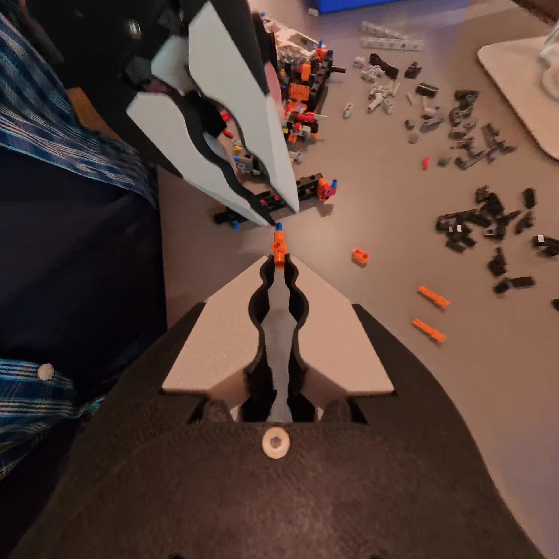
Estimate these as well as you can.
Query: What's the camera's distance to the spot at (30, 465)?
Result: 17.3 centimeters
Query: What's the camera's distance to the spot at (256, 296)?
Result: 9.8 centimeters
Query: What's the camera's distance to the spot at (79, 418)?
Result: 19.3 centimeters
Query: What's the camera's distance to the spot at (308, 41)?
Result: 37.4 centimeters
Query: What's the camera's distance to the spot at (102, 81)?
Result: 12.0 centimeters
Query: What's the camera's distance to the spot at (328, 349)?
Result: 7.5 centimeters
